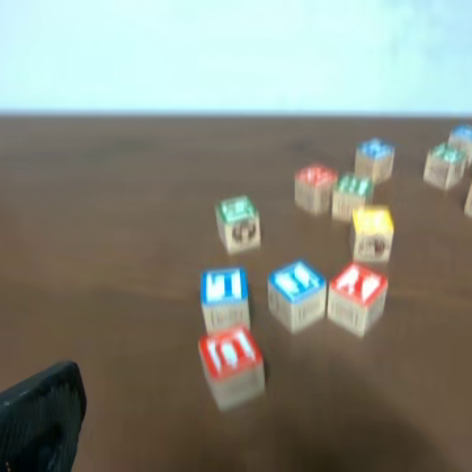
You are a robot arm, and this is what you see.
Were the wrist camera rolled upside down about its lens axis, would the red-faced cube seen at (315,178) show up to the left or right of the block seen at (231,354)? left
A horizontal line sweeps down the photo from the top edge. Which of the block seen at (231,354) or the red-faced cube seen at (315,178) does it touch first? the red-faced cube
Were the wrist camera rolled upside down about its lens axis, would the block seen at (231,354) show up to the right or left of the red-faced cube seen at (315,178)? right
